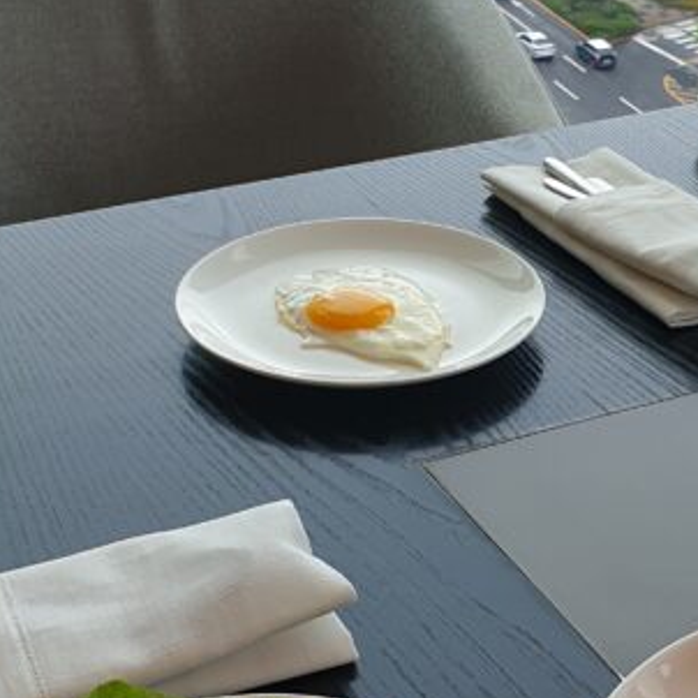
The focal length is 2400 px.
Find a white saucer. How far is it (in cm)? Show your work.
Position in the image: (352, 246)
Endpoints: (176, 303), (541, 290)
Size in pixels = √((541 - 176)² + (303 - 290)²) = 365 px
True size ≈ 18.6 cm
Distance from the camera = focal length · true size / size in pixels = 2400 · 18.6 / 365 = 122.3 cm
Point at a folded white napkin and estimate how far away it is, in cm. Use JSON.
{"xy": [47, 655], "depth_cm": 89.8}
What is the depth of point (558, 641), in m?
0.952
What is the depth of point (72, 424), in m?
1.100
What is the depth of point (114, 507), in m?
1.030
